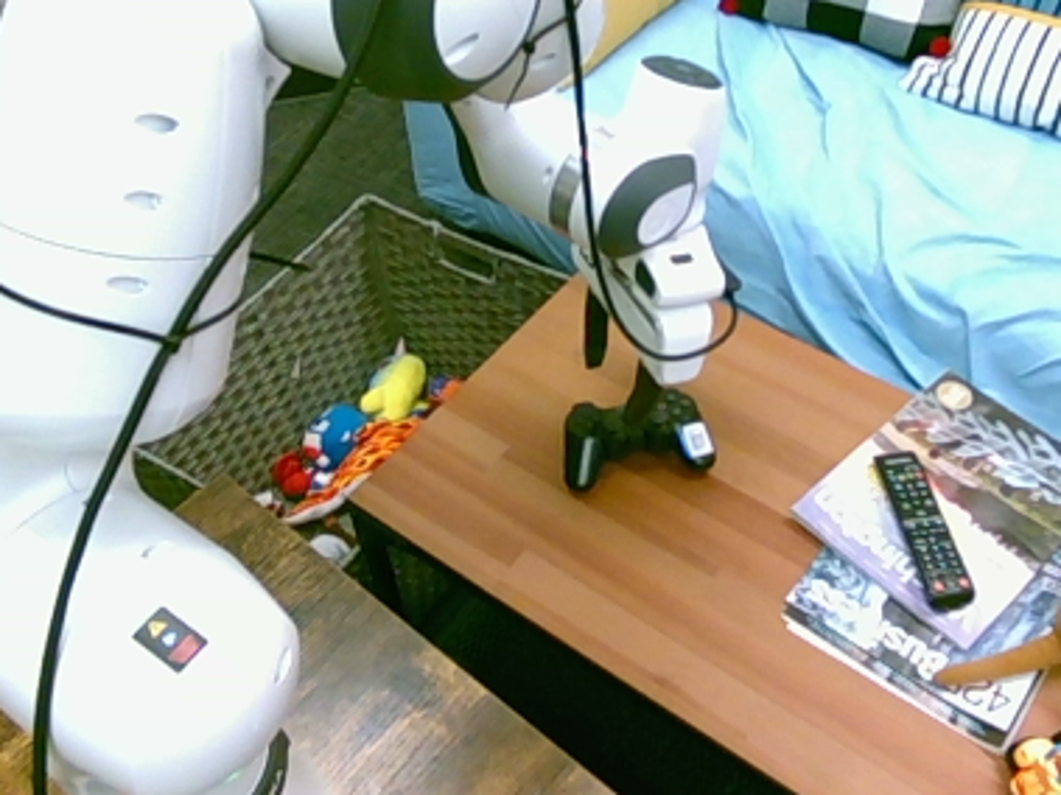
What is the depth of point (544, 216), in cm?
83.6
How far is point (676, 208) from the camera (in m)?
0.836
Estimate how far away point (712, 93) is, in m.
0.843
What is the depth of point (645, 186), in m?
0.797
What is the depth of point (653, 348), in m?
0.943
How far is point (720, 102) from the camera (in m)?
0.853
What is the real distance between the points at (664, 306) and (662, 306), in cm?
0.3
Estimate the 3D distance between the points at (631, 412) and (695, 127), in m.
0.297
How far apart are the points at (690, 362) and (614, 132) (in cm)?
22.0
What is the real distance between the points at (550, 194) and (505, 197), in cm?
4.9
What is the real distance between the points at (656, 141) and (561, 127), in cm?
7.2
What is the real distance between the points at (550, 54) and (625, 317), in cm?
41.0
